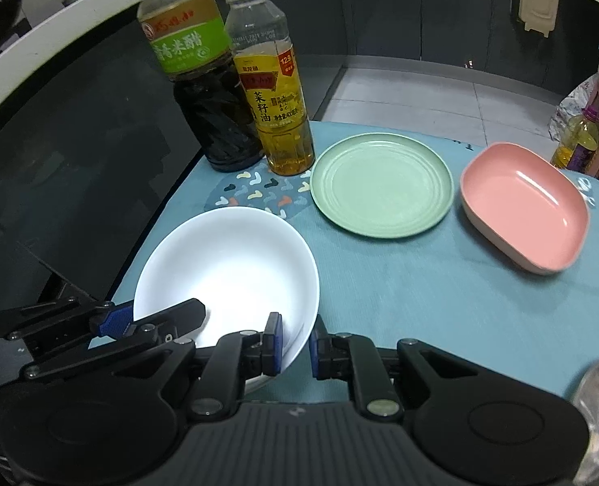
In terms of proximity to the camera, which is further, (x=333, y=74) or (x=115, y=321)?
(x=333, y=74)

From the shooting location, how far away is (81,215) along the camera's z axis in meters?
0.350

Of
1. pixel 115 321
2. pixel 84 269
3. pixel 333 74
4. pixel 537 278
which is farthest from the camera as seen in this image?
pixel 333 74

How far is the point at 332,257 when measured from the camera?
276mm

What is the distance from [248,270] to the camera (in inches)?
6.88

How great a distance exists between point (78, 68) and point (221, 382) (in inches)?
17.30

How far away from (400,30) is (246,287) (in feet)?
5.345

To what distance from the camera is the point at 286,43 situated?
0.735 feet

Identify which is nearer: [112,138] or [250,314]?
[250,314]

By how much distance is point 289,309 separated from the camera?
159 millimetres

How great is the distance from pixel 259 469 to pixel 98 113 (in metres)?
0.465

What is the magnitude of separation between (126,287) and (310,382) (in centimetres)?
23.1

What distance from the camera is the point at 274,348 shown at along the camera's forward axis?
3.99 inches

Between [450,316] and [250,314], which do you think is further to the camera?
[450,316]

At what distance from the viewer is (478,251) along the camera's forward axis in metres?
0.249

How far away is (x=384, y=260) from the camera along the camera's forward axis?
0.866ft

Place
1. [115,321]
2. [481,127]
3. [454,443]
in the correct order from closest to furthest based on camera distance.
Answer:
1. [454,443]
2. [115,321]
3. [481,127]

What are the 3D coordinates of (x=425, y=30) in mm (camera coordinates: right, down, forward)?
(644, -1080, 1153)

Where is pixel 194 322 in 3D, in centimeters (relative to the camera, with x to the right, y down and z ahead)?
(-5.8, 4.4, 15.7)

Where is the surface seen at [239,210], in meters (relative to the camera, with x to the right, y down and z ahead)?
(-0.034, -0.018, 0.167)

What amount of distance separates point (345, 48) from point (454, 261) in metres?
1.567

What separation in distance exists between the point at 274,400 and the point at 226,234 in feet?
0.448

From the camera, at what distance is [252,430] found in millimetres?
49
